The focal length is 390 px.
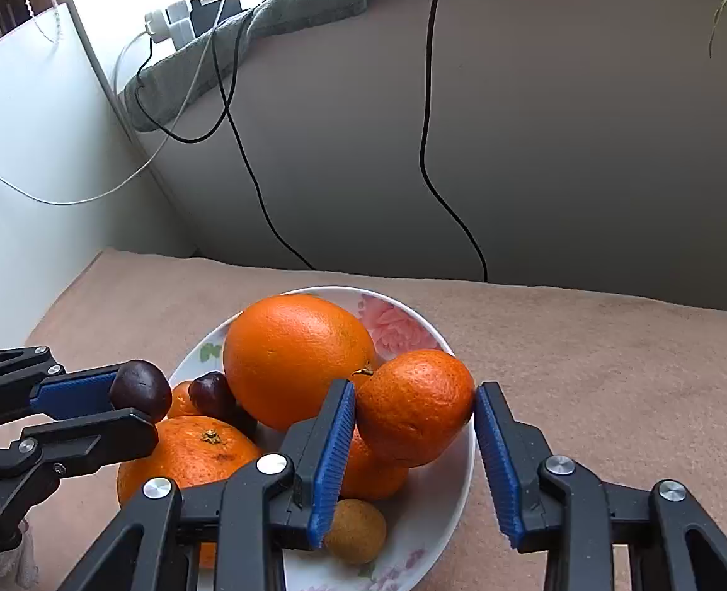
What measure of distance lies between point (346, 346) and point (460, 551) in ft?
0.325

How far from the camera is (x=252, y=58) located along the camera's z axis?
1.039 feet

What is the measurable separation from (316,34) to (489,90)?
0.155 meters

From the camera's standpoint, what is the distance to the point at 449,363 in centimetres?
11.7

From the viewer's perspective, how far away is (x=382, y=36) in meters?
0.259

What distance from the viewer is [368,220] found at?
41.4 centimetres

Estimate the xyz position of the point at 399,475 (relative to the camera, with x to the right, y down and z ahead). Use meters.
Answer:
(0.012, 0.069, 0.138)

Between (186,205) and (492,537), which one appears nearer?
(492,537)

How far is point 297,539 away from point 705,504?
16.3 centimetres

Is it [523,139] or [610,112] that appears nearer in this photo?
[610,112]

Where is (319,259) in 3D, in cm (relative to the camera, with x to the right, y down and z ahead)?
(-5.7, -4.7, 50.3)

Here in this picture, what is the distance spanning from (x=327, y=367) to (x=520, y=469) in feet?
0.298

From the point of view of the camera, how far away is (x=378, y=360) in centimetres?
18.9

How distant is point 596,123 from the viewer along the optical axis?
0.235 m

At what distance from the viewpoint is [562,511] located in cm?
6.3

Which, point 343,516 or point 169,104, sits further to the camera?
point 169,104

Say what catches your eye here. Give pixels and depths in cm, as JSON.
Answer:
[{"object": "pink cloth", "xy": [660, 387], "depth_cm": 14.1}, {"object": "large orange", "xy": [298, 358], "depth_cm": 15.0}, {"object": "floral plate", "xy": [445, 499], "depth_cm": 12.4}, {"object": "dark red fruit", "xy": [211, 392], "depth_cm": 17.4}, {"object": "small mandarin", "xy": [414, 407], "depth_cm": 10.7}, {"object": "brown longan-like fruit", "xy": [355, 528], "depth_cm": 12.0}]

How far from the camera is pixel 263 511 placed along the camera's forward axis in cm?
6.6
